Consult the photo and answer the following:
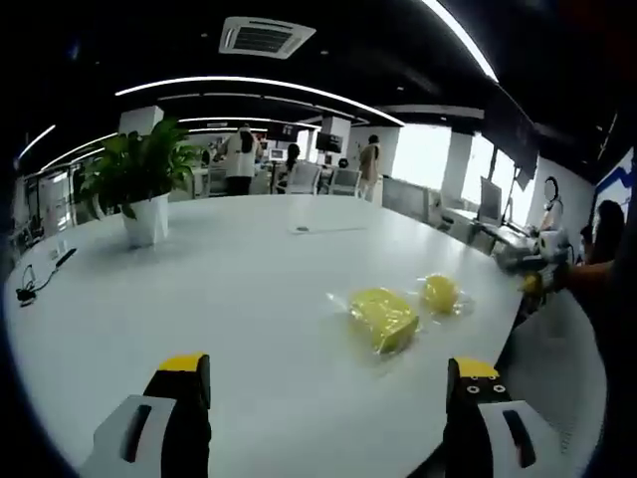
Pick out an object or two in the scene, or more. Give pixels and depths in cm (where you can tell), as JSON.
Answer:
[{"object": "black cable", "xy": [27, 295]}, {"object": "white table", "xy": [199, 300], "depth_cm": 28.1}, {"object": "potted plant", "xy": [140, 179]}]

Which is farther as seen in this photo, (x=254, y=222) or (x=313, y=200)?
(x=313, y=200)

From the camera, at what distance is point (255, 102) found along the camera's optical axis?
4332 millimetres

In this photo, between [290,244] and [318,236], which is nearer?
[290,244]

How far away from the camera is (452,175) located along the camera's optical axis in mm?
3883

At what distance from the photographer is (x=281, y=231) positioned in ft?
1.935

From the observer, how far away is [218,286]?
32.3cm

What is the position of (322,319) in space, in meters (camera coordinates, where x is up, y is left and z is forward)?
(-0.090, 0.008, 0.300)

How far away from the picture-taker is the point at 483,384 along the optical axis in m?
0.065

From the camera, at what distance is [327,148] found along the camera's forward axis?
11.095 feet

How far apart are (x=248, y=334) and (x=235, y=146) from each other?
8.432ft

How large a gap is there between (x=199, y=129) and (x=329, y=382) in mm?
6952

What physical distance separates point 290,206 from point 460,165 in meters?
4.523

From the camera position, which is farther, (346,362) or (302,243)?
(302,243)

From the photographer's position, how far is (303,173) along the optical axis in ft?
8.344

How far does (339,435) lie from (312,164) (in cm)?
275.4

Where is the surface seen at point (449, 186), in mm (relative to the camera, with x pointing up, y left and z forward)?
(1597, -2721, 4006)

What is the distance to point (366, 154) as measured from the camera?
10.796 ft
